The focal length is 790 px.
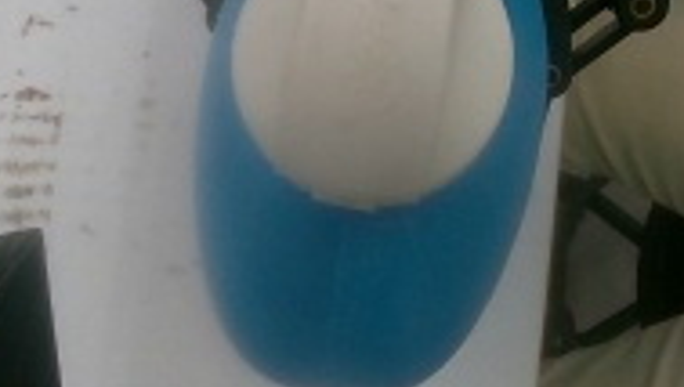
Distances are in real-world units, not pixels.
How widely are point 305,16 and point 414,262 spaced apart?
0.124 ft

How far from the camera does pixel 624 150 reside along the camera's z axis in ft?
1.67

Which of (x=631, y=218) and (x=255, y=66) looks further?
(x=631, y=218)

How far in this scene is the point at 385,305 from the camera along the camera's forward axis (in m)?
0.11

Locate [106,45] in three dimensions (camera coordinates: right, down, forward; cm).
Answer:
(-10.8, -6.8, 35.7)

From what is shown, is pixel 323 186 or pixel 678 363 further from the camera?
pixel 678 363

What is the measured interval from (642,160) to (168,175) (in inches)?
12.21

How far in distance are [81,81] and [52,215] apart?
0.206 feet

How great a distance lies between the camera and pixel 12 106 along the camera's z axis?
0.36m

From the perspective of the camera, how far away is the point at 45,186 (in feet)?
1.16

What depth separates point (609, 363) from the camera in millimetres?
509

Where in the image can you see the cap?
[370,52]

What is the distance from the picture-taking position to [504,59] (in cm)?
9.7

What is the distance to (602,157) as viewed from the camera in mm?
524

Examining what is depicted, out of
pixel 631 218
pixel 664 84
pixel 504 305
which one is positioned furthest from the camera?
pixel 631 218

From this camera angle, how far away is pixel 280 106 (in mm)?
96

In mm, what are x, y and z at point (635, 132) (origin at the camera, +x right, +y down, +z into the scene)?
(182, -38, 497)

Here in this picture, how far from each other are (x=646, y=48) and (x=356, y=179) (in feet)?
1.42
